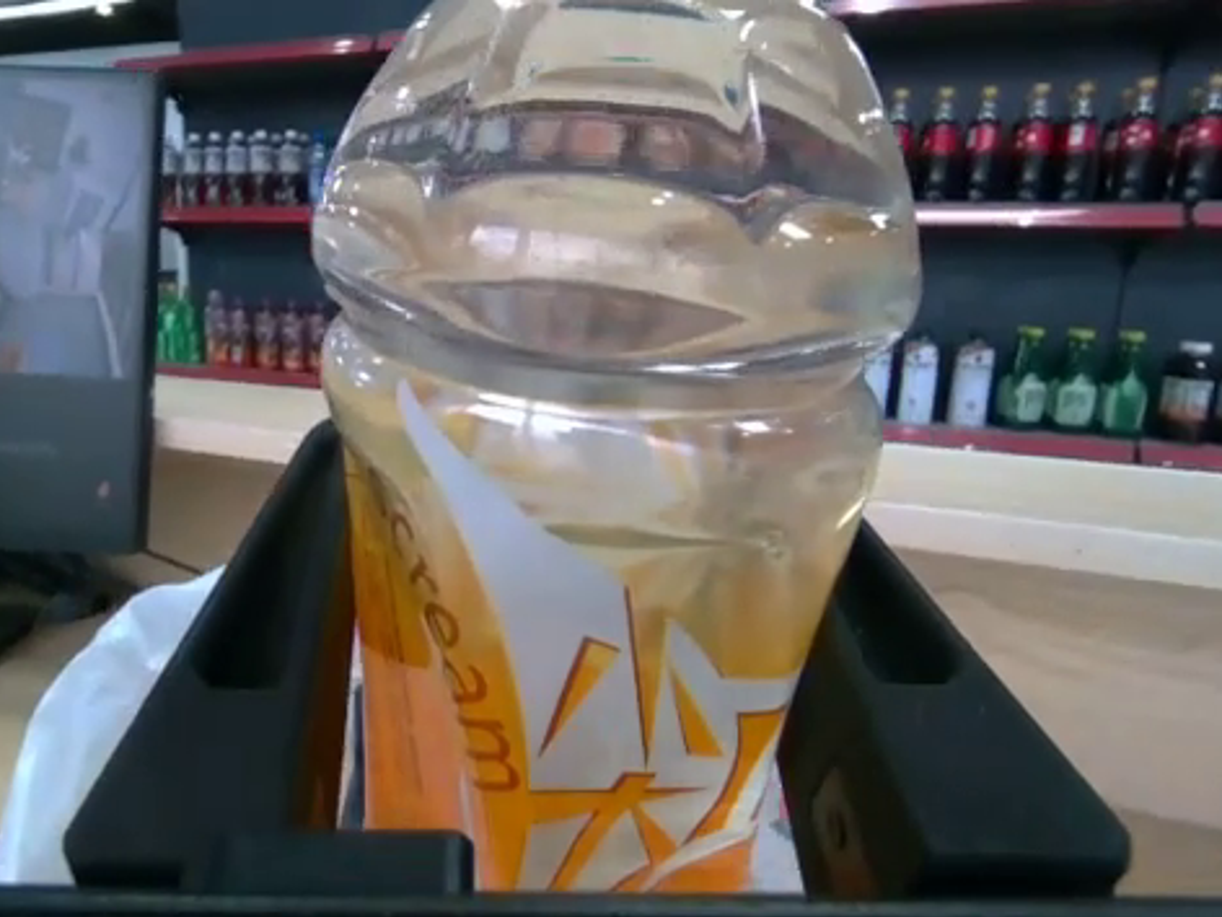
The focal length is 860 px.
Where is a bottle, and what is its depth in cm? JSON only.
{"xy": [974, 358], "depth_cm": 164.3}
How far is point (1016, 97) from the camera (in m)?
1.553
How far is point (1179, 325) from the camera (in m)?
1.634
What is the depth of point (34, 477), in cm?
44.0
